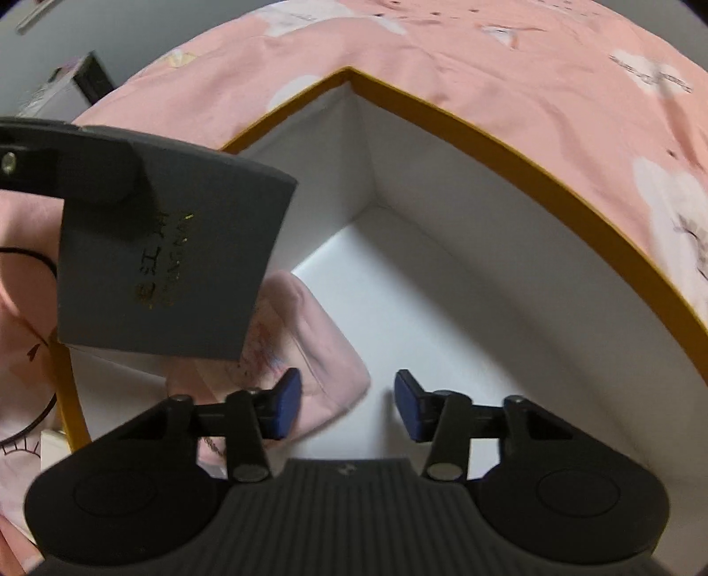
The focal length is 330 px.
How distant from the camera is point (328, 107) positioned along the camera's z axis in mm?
158

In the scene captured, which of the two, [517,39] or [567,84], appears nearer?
[567,84]

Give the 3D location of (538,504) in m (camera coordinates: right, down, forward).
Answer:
(0.032, 0.035, 0.041)

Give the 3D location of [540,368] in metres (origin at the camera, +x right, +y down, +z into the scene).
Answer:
(0.123, 0.046, 0.185)

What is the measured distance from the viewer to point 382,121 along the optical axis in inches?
6.35

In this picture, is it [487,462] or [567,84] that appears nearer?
[487,462]

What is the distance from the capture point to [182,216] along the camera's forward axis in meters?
0.08

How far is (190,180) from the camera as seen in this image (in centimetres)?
8.0

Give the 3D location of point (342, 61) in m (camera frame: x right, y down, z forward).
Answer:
(-0.006, -0.209, 0.240)

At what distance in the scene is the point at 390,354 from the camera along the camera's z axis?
0.697 ft

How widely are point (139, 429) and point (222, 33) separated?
0.49 m

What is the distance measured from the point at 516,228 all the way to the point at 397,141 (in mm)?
79

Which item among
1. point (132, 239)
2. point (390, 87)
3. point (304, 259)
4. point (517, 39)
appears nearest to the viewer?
point (132, 239)

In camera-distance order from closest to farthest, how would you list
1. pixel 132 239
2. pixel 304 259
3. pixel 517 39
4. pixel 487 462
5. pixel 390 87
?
pixel 132 239 < pixel 390 87 < pixel 487 462 < pixel 304 259 < pixel 517 39

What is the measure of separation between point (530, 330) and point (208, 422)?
195 mm

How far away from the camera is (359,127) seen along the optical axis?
0.18 metres

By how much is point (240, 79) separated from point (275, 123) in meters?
0.13

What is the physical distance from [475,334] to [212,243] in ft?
0.56

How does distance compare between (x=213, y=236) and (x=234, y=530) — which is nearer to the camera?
(x=234, y=530)

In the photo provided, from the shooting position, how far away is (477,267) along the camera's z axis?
0.21 meters

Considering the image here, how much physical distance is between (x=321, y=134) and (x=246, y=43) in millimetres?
186

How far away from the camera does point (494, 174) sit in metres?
0.13

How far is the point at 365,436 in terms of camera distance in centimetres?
19.7
